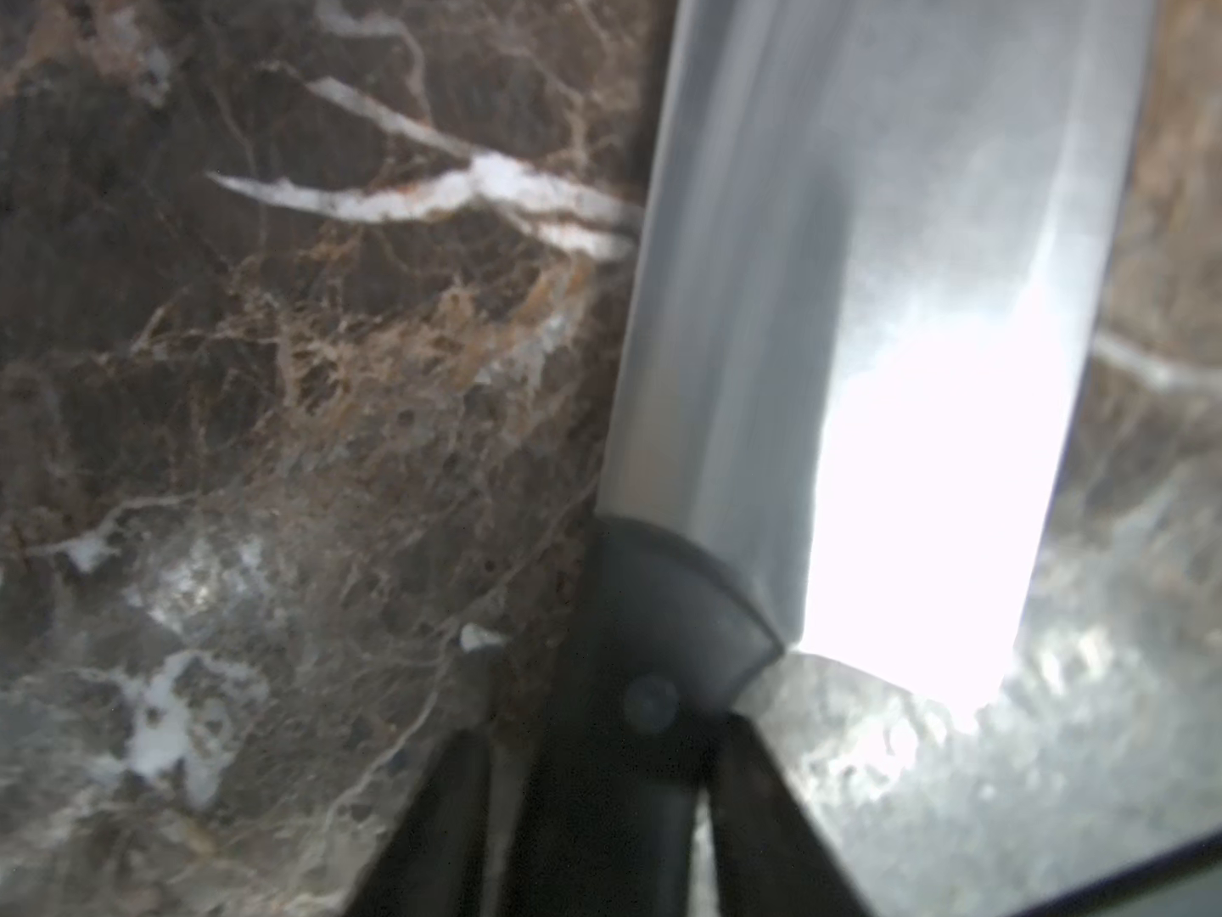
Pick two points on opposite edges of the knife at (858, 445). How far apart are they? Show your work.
True span ≈ 6.5 cm
Edges: (616, 398), (1052, 484)
Span in pixels = √((1052 − 616)² + (484 − 398)²) = 444 px
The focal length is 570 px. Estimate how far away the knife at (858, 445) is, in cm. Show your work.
Distance = focal length × true span ÷ span in pixels = 570 × 6.5 ÷ 444 = 8.3 cm
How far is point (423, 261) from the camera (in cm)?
9.6
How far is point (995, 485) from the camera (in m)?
0.084
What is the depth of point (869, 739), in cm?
9.4
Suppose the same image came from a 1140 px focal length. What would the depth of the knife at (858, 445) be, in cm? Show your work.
Distance = focal length × true span ÷ span in pixels = 1140 × 6.5 ÷ 444 = 16.7 cm
